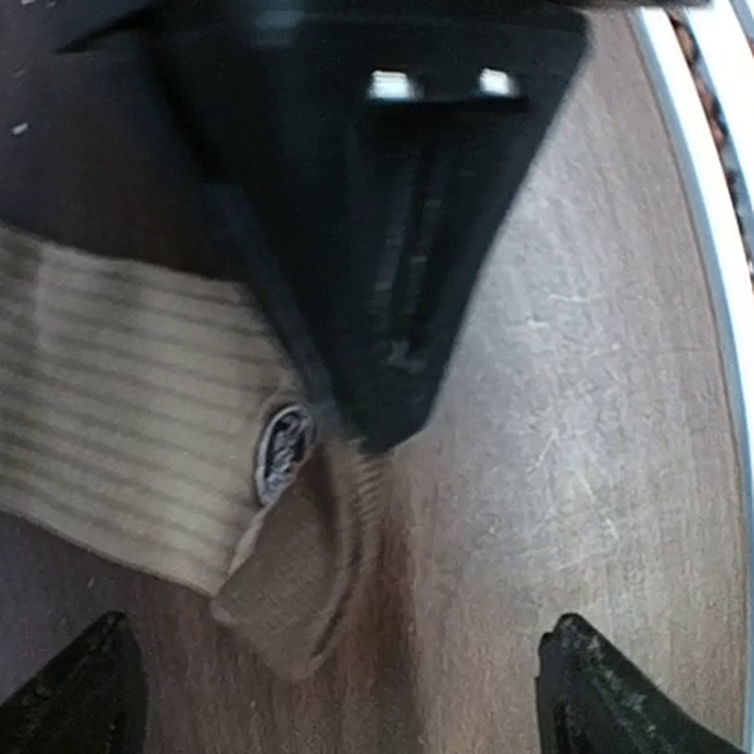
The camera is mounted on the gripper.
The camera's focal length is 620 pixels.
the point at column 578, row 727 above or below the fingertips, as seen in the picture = below
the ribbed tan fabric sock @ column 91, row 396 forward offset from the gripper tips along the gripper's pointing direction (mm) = 77
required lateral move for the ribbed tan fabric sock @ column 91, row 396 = left
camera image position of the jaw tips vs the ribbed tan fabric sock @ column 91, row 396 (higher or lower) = lower
